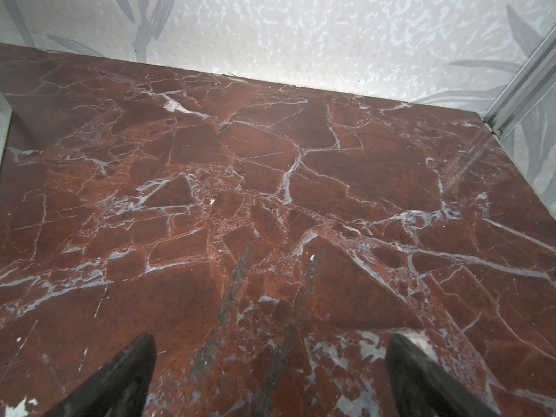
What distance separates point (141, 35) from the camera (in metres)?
0.377

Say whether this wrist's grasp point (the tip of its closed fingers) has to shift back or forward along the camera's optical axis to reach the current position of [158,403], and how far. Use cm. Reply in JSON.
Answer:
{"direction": "forward", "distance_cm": 3.4}

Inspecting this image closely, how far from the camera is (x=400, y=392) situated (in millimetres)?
85

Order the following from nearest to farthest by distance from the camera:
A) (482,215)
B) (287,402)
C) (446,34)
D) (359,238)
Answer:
(287,402) < (359,238) < (482,215) < (446,34)

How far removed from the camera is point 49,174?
0.707 ft

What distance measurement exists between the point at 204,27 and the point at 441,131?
377mm

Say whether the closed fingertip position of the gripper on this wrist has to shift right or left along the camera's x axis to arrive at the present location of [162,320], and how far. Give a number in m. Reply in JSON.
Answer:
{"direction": "left", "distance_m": 0.072}

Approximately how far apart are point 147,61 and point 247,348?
0.460 metres

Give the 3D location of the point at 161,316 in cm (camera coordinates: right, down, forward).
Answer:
(-7.9, 6.8, 15.5)

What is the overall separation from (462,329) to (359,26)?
368 millimetres

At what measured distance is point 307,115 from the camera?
1.055 feet

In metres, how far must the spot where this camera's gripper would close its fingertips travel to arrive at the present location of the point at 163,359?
0.088

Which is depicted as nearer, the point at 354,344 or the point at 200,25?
the point at 354,344

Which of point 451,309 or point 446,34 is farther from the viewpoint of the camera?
point 446,34

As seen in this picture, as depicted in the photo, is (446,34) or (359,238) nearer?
(359,238)

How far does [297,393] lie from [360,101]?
35.2cm

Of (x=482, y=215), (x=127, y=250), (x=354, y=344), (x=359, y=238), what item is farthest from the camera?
(x=482, y=215)

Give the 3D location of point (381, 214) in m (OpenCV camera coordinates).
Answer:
(0.099, 0.006, 0.230)

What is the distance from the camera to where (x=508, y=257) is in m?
0.217

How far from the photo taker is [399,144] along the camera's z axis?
0.303 meters

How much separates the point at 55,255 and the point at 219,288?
0.421ft

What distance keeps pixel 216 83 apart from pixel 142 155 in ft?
0.557

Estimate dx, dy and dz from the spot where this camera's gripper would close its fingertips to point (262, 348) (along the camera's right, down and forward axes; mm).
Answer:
(-5, 33, 57)

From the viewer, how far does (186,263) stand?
0.586ft

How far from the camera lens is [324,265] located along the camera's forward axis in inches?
7.52

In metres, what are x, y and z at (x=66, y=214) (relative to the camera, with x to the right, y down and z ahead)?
(-0.181, 0.005, 0.192)

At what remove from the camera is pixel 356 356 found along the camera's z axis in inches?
6.09
